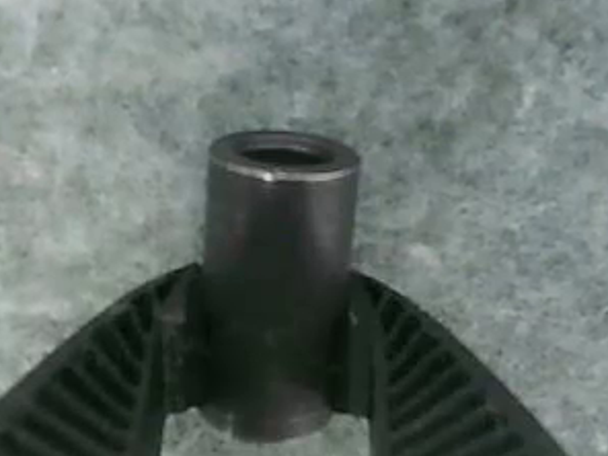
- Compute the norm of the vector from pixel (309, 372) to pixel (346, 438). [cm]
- 2.6 cm.
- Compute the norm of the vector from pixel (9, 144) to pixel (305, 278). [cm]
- 4.8 cm.
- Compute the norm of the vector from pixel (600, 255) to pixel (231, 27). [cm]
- 6.3 cm.
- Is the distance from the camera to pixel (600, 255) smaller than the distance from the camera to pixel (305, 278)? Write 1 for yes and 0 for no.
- 0
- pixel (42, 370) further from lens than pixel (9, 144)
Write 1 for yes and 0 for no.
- 0
